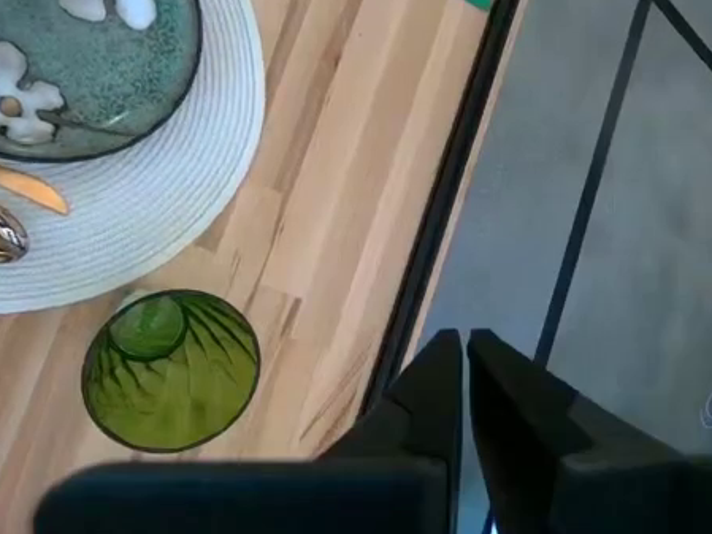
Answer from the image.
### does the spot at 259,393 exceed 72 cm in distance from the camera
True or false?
False

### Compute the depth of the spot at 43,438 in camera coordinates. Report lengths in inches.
Approx. 15.9 in

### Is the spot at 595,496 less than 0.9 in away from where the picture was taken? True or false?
False

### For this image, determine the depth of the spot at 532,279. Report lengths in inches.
Approx. 67.8 in

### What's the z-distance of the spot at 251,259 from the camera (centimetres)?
Approx. 46.3 cm

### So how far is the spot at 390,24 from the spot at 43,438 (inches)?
Approx. 18.3 in

